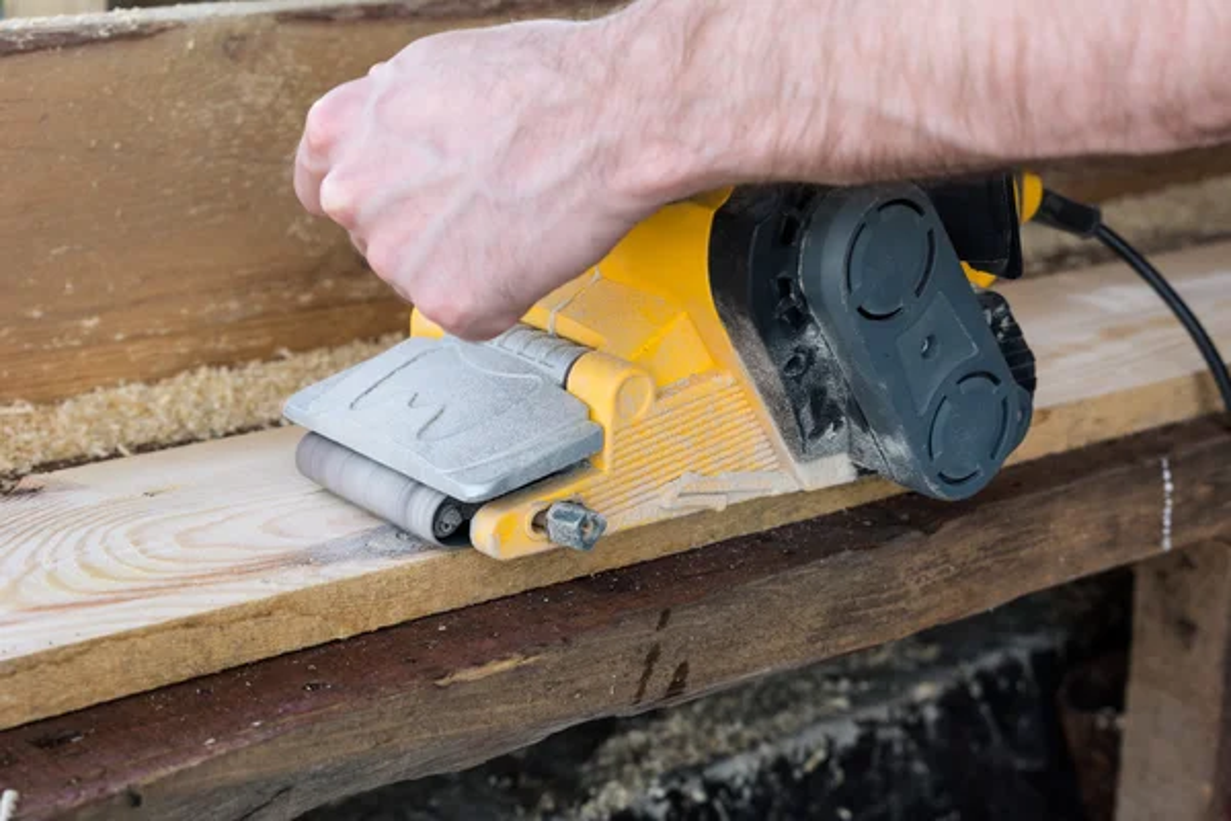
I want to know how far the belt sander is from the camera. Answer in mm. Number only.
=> 834
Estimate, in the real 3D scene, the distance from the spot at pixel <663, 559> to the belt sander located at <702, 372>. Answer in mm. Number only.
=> 83
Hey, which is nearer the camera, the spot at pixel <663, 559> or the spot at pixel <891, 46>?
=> spot at pixel <891, 46>
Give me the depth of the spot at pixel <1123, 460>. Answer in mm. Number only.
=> 970
